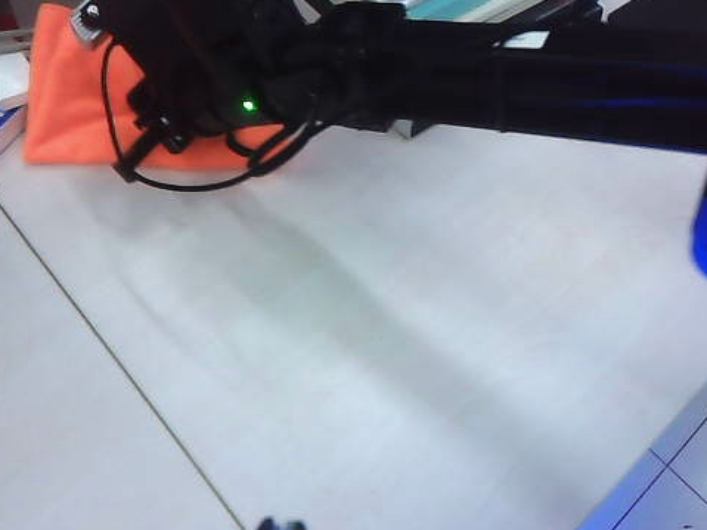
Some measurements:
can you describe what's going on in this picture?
a black mechanical arm with loose cables and a small glowing light stretches across the top of the view, over a mostly bare white surface. an orange cloth lies behind it at the upper left, and there's a bluish tint along the right side. the image is a bit blurry, and a thin dark line runs across the lower left.
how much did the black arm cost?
can't tell from the photo
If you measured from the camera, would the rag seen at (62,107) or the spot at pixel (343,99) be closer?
the spot at pixel (343,99)
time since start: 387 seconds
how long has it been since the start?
387 seconds
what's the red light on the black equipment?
the small light is actually green
